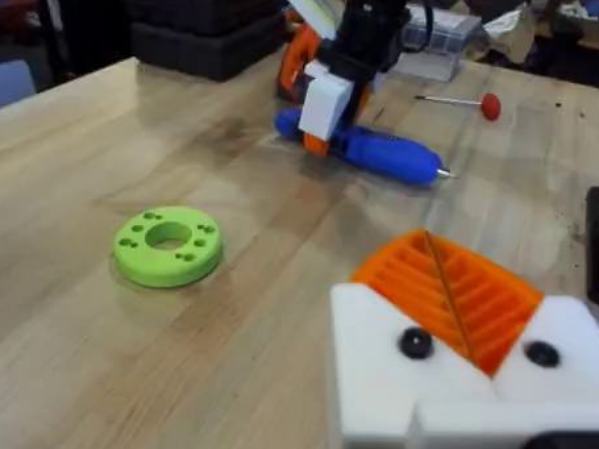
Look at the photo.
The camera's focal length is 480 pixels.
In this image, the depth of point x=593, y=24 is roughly 1369 mm.
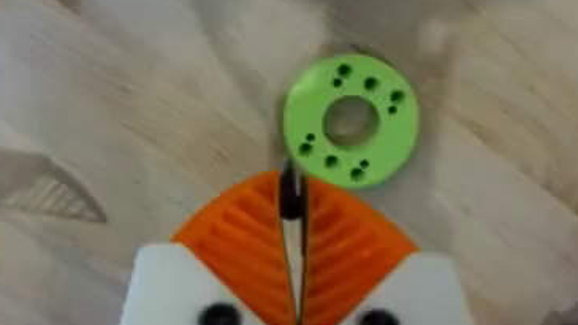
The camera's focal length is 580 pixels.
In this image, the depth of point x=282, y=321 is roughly 144 mm.
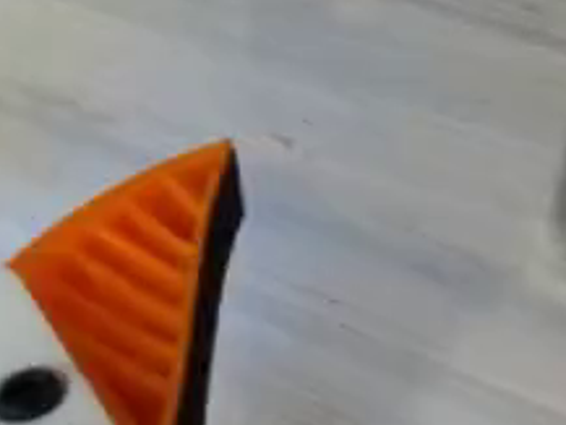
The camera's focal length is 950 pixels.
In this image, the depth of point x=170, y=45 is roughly 467 mm.
